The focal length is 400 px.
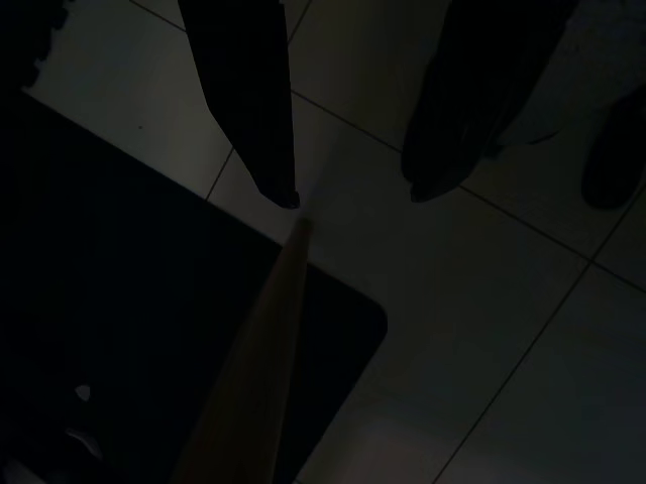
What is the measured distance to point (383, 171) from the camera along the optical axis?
65.7 centimetres

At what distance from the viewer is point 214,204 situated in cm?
71.4

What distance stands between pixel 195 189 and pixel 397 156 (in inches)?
14.11

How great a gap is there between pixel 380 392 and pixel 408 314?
14.9 cm

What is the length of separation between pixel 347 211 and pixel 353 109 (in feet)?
0.548

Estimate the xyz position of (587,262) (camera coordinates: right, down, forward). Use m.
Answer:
(0.417, 0.024, 0.618)

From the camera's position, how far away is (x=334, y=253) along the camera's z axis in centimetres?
68.3

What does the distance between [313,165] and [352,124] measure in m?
0.093

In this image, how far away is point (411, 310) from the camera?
2.204ft

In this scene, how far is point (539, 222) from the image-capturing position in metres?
0.624

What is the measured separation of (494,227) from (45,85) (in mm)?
855

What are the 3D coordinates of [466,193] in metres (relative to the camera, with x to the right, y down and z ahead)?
(0.233, -0.087, 0.638)

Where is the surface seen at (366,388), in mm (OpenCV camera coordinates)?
(80, 247, 697)

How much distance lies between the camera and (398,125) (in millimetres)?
646

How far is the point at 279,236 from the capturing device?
2.298 ft

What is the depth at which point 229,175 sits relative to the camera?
0.706 metres

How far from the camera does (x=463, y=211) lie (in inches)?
25.26

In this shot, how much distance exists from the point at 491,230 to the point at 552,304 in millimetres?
154
